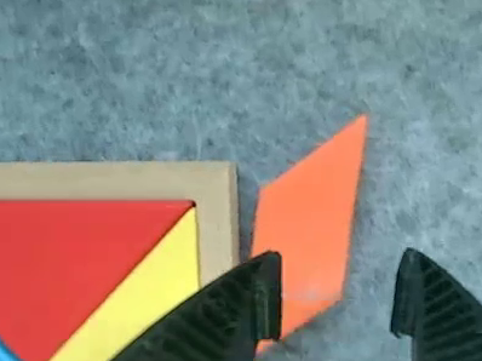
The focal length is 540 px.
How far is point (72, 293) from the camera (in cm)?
15.2
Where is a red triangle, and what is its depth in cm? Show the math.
Position in the image: (30, 267)
Edge pixels: (53, 201), (53, 354)
Apparent span = 354 - 201 = 153 px
True span: about 4.3 cm
Distance from the camera = focal length * true span / apparent span = 540 * 4.3 / 153 = 15.2 cm
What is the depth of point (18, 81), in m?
0.158
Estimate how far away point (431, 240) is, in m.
0.148
